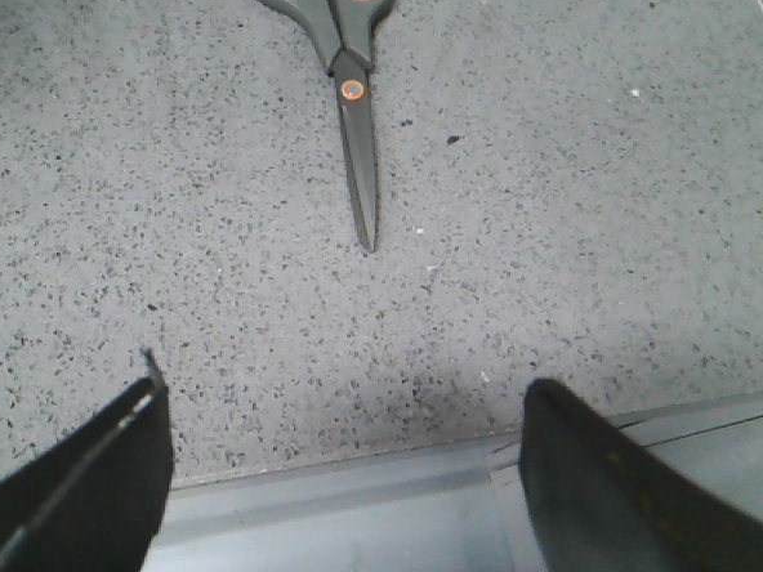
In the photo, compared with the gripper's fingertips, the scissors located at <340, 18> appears higher.
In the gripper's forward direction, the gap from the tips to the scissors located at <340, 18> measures 0.236 m.
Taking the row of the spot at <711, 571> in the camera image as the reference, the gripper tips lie above it.
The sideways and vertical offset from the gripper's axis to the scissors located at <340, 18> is 0.004 m to the left and 0.068 m up.
